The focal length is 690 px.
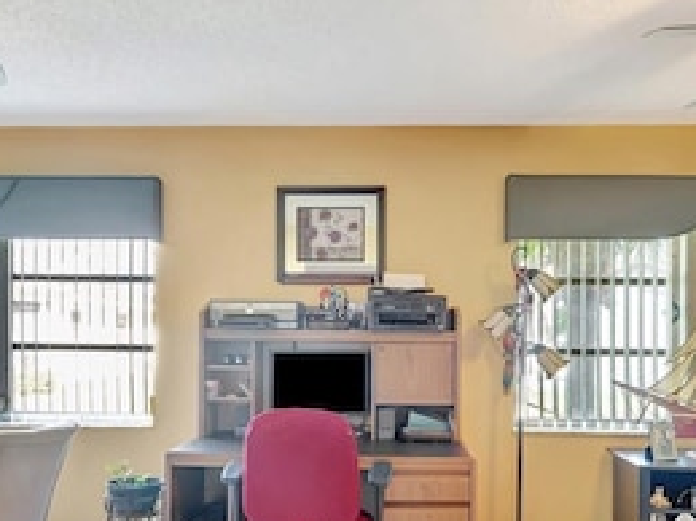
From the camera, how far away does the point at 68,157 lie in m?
4.11

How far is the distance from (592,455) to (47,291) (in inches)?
129

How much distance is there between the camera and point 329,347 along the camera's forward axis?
11.8 feet

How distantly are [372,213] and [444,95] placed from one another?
0.78 m

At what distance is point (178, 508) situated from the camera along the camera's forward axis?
3.15 m

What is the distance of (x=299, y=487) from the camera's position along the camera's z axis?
259 cm

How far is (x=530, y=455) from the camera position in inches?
146

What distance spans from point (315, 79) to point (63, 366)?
2.24m

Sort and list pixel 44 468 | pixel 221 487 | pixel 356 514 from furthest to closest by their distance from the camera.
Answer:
pixel 221 487
pixel 356 514
pixel 44 468

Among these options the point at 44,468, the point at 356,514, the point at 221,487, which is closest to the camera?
the point at 44,468

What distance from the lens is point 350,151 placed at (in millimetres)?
3987

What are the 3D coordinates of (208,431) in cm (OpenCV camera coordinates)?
(-75, 94, 365)

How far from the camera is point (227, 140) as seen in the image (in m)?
4.07

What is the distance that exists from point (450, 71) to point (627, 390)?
195 centimetres

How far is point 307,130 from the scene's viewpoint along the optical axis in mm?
4024

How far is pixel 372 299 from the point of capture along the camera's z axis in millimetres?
3610

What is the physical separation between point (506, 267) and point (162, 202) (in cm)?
198

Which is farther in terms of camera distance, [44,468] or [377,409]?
[377,409]

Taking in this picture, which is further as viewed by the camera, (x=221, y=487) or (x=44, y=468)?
(x=221, y=487)

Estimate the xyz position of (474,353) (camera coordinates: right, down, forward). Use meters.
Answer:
(0.72, 0.54, 3.80)

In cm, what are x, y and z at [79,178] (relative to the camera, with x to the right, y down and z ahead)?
(-150, -43, 403)

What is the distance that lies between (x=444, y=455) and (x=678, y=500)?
3.99ft
